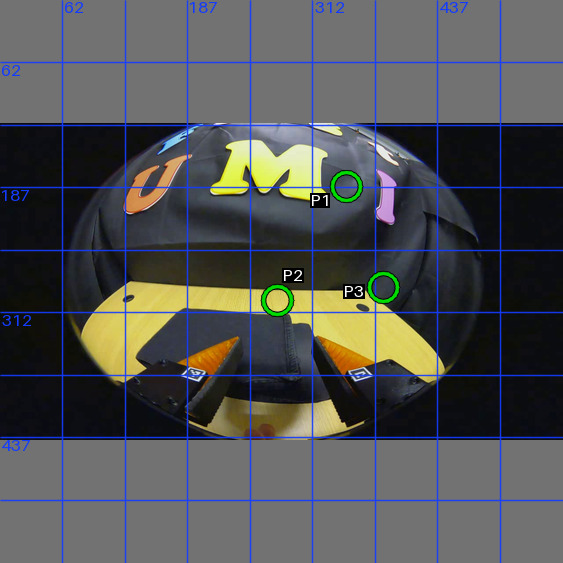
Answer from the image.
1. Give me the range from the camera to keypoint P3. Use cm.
About 62.1 centimeters
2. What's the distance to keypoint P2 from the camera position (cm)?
About 44.0 centimeters
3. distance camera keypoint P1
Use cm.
About 33.9 centimeters
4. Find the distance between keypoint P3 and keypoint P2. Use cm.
About 60.4 centimeters
